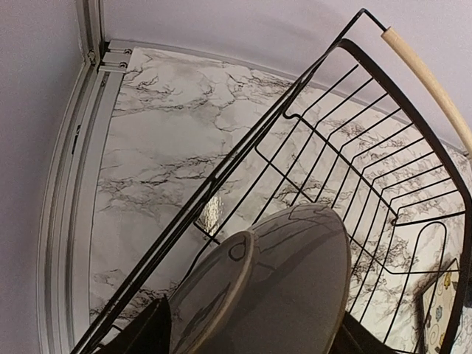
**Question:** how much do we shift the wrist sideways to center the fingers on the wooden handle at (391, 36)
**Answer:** 6.4 in right

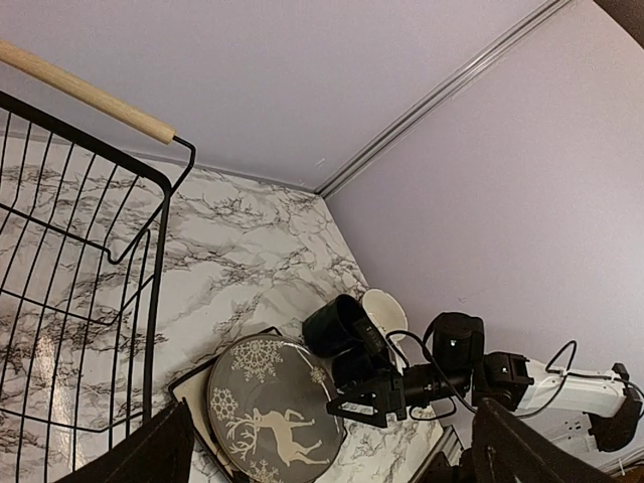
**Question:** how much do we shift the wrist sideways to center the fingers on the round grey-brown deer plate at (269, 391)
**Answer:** 3.2 in left

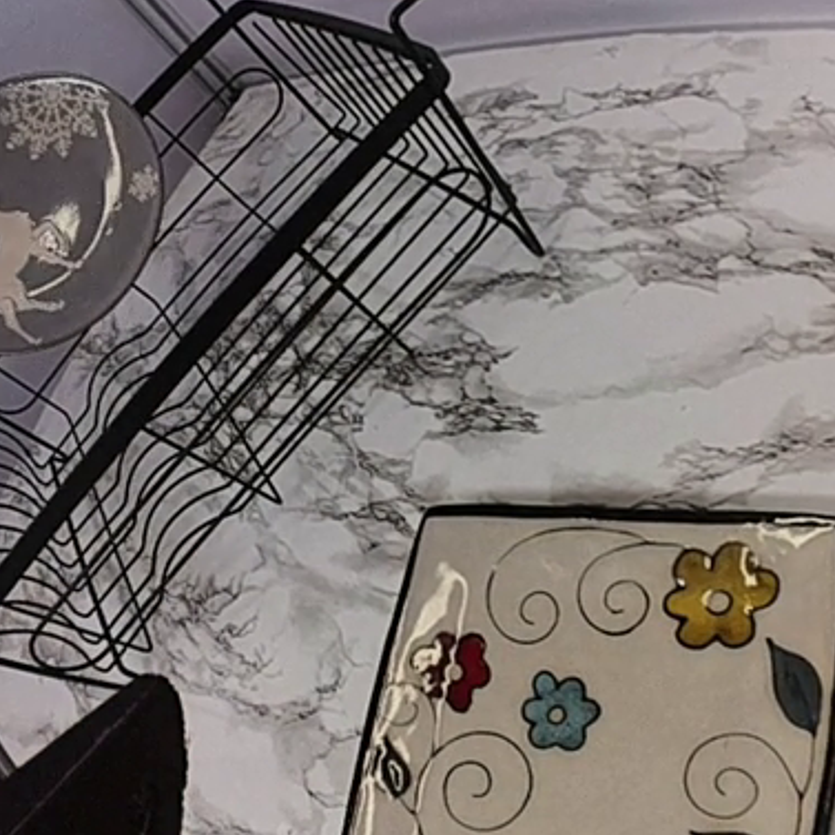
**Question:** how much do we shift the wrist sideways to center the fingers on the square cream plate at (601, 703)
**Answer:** 1.7 in right

